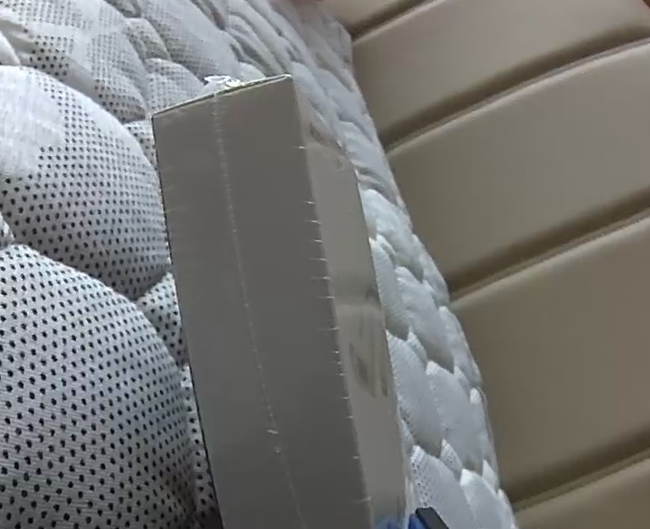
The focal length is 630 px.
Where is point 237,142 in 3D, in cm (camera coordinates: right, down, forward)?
(-1.5, -2.2, 10.9)

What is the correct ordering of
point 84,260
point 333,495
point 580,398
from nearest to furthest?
point 333,495, point 84,260, point 580,398

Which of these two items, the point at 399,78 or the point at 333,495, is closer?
the point at 333,495

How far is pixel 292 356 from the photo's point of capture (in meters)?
0.11

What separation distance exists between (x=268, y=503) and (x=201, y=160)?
6.2 cm

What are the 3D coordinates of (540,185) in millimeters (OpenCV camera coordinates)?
(182, -71, 514)

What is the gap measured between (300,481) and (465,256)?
43.2cm

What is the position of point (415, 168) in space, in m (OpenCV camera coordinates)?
(0.083, -0.090, 0.577)

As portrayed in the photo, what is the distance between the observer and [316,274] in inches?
4.21

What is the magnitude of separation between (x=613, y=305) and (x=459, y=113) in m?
0.24

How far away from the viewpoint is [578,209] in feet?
1.61

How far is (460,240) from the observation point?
1.722ft

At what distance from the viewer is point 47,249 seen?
0.458ft

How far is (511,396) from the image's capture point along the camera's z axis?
1.466ft

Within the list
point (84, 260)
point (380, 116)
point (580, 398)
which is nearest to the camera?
point (84, 260)

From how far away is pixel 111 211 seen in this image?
0.16 m

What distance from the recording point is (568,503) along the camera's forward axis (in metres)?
0.39

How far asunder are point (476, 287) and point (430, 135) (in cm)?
16.8

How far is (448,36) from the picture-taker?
634mm

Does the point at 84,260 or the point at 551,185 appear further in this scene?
the point at 551,185

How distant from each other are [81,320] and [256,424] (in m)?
0.05

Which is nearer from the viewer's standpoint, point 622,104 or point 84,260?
point 84,260
